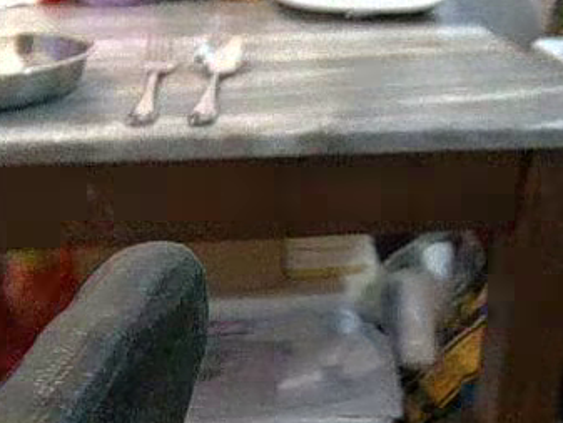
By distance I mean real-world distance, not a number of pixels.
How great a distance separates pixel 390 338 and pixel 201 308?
36.51 inches

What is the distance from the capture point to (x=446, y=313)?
994 mm

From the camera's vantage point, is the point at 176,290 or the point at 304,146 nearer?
the point at 176,290

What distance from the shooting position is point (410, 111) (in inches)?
19.47

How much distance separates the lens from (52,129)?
0.48m

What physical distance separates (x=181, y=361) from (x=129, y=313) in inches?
0.60

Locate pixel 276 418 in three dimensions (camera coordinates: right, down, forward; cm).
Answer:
(-0.6, 26.4, 86.3)

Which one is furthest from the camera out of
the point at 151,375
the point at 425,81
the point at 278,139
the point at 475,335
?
the point at 475,335

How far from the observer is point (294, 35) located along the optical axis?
74.4 centimetres

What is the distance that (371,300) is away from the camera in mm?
1045

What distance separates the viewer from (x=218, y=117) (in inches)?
19.32

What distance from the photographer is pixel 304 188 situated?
1.648 ft

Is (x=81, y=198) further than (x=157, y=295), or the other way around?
(x=81, y=198)

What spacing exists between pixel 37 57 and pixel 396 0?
40.9 centimetres

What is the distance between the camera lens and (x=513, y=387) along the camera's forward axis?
593 millimetres

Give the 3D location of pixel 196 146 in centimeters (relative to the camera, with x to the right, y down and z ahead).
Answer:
(-5.5, -4.3, 46.4)

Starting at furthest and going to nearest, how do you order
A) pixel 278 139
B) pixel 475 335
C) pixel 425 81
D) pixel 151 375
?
1. pixel 475 335
2. pixel 425 81
3. pixel 278 139
4. pixel 151 375

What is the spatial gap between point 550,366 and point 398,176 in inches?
9.75

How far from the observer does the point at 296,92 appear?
0.54m

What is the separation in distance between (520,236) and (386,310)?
51.7cm

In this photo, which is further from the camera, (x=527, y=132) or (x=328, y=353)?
(x=328, y=353)

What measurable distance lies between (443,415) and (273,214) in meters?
0.71

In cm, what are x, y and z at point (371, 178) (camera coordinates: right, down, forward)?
(6.7, -2.5, 49.7)
